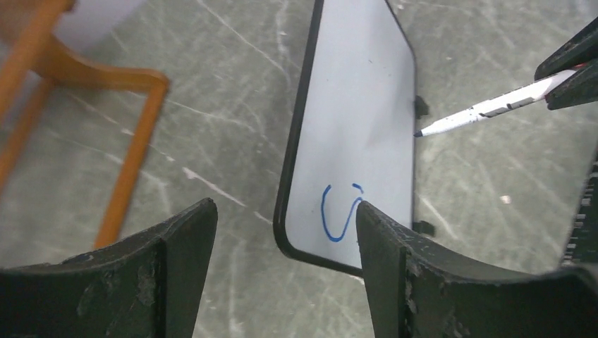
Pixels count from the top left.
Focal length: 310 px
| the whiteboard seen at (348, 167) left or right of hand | Right. |
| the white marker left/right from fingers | Right: 12.2 cm. |
